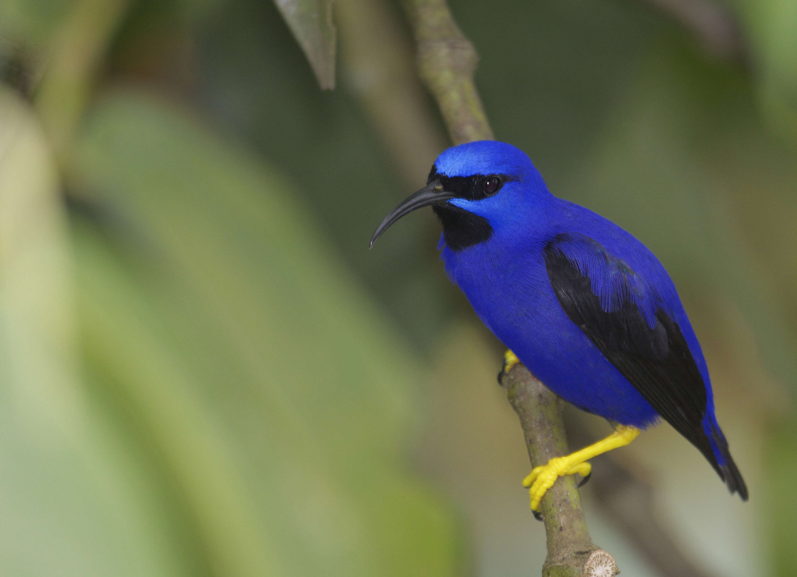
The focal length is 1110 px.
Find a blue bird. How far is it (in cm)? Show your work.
Position in the image: (571, 303)
Edges: (441, 156), (743, 497)
Span in pixels = √((743 - 441)² + (497 - 156)²) = 456 px
True span ≈ 9.3 cm
Distance = focal length · true span / span in pixels = 1110 · 9.3 / 456 = 22.6 cm
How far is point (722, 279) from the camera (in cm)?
27.2
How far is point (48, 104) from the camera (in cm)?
22.4
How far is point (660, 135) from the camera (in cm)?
29.0
